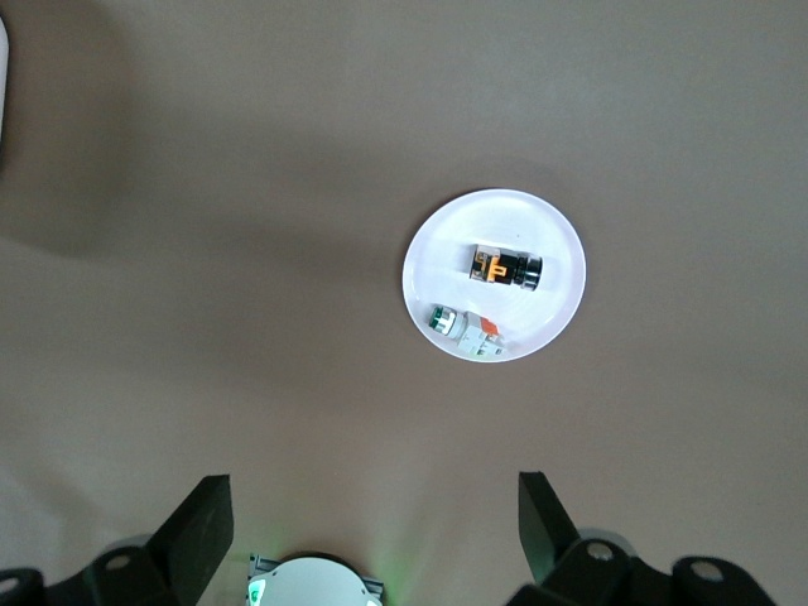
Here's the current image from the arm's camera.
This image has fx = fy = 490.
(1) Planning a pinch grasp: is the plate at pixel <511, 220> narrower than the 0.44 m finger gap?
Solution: yes
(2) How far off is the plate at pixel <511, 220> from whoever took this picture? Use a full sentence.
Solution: The plate at pixel <511, 220> is at a depth of 0.489 m.
